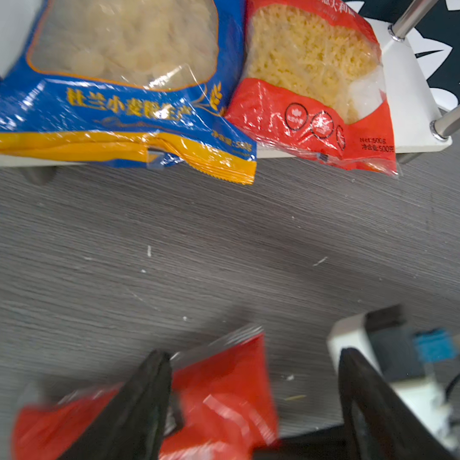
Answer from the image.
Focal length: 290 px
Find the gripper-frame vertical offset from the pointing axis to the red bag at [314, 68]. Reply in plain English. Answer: The gripper's vertical error to the red bag at [314, 68], expressed in its own frame, is 0.074 m up.
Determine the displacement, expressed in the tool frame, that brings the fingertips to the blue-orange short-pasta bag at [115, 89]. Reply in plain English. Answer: Move 0.086 m to the left, 0.067 m up and 0.132 m forward.
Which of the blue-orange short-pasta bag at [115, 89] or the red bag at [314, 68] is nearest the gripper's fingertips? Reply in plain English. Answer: The blue-orange short-pasta bag is nearest.
